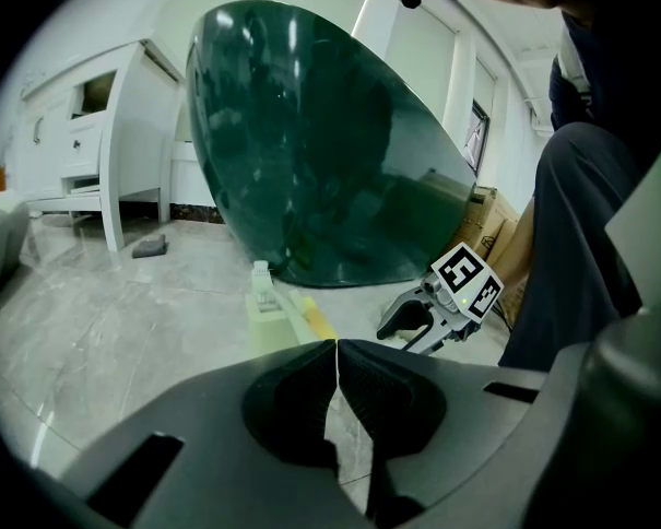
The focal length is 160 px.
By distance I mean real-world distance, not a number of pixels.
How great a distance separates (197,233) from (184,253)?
0.23m

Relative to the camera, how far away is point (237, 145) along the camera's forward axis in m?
0.25

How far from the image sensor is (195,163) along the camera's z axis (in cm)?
59.7

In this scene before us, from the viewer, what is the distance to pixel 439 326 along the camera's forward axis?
20.2 cm

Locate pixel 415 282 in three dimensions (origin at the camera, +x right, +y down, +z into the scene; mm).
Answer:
(392, 85, 707)

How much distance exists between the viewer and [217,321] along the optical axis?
0.30 m

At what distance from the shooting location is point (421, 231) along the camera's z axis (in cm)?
51.3

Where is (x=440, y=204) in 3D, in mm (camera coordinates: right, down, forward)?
(370, -199, 471)

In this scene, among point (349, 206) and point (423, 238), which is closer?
point (349, 206)

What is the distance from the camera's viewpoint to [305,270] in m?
0.45

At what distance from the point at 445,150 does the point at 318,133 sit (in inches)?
13.95

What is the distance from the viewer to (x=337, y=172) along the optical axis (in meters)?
0.30

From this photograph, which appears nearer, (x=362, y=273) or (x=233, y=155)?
(x=233, y=155)

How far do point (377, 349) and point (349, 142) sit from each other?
33.4 cm

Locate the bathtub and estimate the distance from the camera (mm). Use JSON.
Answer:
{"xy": [311, 145], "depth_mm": 259}

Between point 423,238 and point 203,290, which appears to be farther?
point 423,238

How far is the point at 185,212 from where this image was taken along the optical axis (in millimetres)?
735

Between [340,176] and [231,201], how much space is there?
0.26 m
